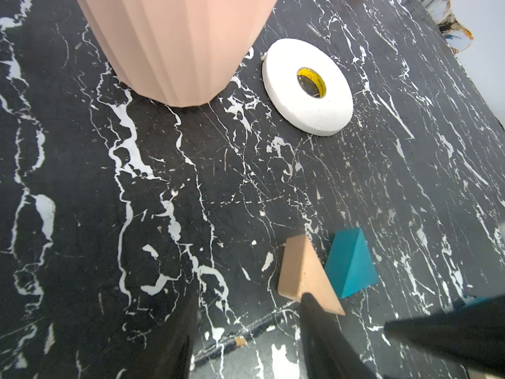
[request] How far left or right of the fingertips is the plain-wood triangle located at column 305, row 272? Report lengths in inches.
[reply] Approximately 1.5 inches right.
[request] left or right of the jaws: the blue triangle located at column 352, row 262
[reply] Going by the photo, right.
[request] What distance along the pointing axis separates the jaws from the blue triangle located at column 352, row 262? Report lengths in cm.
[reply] The blue triangle located at column 352, row 262 is 5.3 centimeters ahead.
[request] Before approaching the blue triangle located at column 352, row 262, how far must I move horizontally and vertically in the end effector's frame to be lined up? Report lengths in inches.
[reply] Shift 3.0 inches right and 1.2 inches down.
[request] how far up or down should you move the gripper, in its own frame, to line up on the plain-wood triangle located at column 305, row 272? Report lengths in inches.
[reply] It's 1.1 inches down in the gripper's frame.
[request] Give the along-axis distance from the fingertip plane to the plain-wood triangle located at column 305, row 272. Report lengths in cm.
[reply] Looks like 4.2 centimeters.
